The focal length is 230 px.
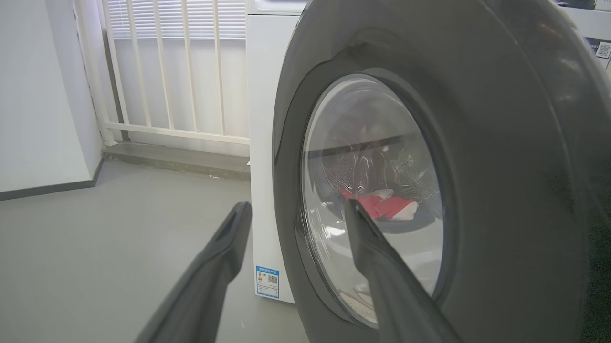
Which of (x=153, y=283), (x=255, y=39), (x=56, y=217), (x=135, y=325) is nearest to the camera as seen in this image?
(x=255, y=39)

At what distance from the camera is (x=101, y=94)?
144.5 centimetres

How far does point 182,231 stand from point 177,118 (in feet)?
2.72

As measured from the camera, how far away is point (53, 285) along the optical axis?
2.265ft

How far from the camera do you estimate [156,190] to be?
1.32m

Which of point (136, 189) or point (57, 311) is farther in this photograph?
point (136, 189)

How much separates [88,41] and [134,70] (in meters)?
0.30

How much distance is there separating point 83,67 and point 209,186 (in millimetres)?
1055

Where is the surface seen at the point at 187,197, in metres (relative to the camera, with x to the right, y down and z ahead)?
(-0.641, 0.073, 1.262)

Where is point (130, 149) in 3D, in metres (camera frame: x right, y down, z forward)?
(-1.211, -0.239, 1.578)

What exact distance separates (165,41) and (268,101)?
1239 mm

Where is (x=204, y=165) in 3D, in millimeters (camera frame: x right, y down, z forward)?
(-622, -117, 1424)

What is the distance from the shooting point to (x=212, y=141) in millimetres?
1521

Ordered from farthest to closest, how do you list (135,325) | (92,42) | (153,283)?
1. (92,42)
2. (153,283)
3. (135,325)

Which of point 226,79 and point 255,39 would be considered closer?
point 255,39

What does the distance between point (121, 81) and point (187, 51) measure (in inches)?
21.38

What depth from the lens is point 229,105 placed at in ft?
4.40

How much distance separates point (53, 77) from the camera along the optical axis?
1068 millimetres

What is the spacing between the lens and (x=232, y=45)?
1192 mm

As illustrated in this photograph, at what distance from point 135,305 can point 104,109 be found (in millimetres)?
1467

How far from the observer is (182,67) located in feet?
4.29

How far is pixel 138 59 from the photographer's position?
132.6 centimetres

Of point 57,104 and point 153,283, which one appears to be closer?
point 153,283
